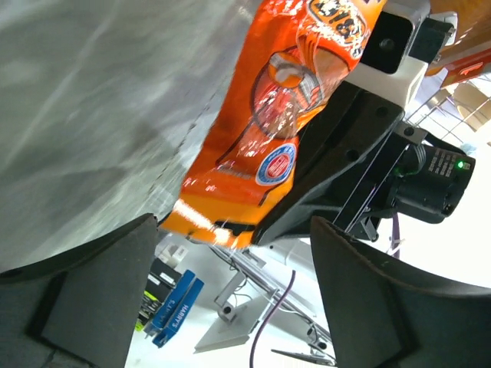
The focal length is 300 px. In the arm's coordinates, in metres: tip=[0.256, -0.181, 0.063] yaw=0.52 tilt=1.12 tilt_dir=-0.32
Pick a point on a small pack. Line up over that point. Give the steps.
Small pack: pixel (260, 146)
Where the gripper would land: (232, 221)
Error right in the image ≈ 0.036 m
Error up in the image ≈ 0.022 m
Image right, in the arm's axes = (cos(yaw), sin(yaw)) = (cos(0.52), sin(0.52)) = (0.868, 0.497)
Image up, in the arm's axes = (-sin(yaw), cos(yaw)) = (-0.497, 0.868)
Move = error right × image right + error up × image up = 0.036 × (0.868, 0.497) + 0.022 × (-0.497, 0.868) = (0.020, 0.037) m
Goal = tip + move = (0.256, -0.181) + (0.020, 0.037) = (0.276, -0.144) m
Distance to move = √(0.020² + 0.037²) = 0.042 m
Already lined up (within 0.02 m)? 0.042 ≥ 0.02, so no
